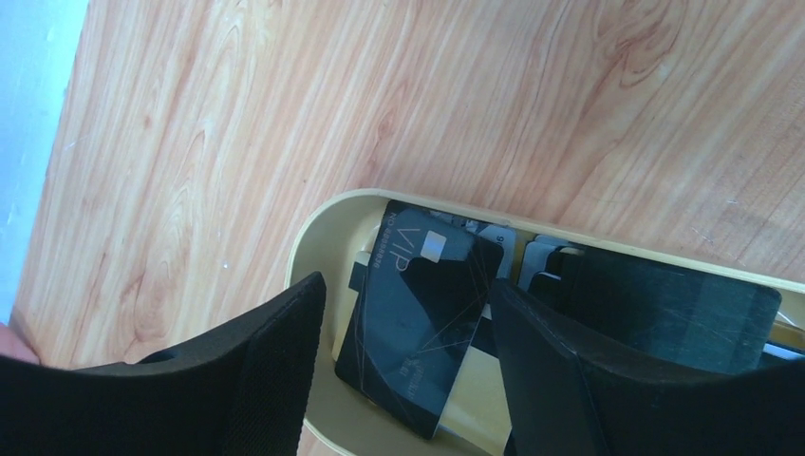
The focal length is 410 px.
What's the z-distance of the black VIP card at (434, 263) from the camera? (Unit: cm) No need to be exact. Number only.
Answer:
16
Would the black VIP card at (434, 263) go between two walls 10 cm apart? (Y/N)
Answer:
Y
